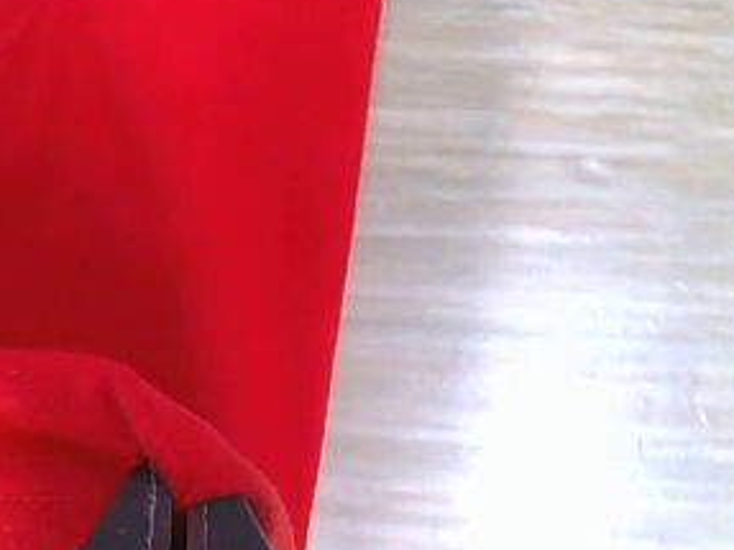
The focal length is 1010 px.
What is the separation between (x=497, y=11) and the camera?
0.27 m

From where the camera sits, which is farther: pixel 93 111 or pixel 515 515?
pixel 515 515

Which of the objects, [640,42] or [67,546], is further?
[640,42]

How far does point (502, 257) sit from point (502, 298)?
0.01 metres

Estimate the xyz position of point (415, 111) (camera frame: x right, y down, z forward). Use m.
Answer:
(0.012, -0.042, 0.268)

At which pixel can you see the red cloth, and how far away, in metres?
[19,39], 0.249 metres

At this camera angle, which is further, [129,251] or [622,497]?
[622,497]

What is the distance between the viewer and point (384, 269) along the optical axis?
0.27m

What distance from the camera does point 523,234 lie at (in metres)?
0.27

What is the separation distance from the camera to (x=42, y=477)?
0.14 meters

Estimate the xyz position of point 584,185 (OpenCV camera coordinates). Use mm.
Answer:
(55, -22, 273)

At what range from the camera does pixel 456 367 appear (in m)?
0.27

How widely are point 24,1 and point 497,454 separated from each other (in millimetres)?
171

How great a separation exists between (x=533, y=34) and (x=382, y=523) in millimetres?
133

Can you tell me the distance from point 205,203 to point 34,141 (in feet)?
0.15

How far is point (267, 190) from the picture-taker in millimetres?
257

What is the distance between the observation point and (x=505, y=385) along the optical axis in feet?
0.90

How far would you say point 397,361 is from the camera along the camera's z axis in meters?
0.27
